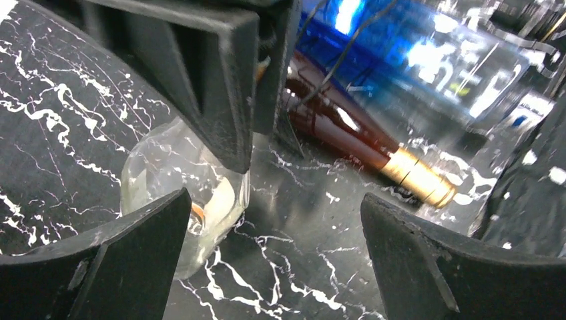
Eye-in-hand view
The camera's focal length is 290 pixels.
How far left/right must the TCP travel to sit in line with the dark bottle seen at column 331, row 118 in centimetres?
5.3 to the right
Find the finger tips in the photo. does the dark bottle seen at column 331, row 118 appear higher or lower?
higher
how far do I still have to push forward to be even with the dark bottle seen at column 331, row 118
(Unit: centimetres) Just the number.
12.5
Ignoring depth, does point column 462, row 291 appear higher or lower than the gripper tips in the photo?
lower
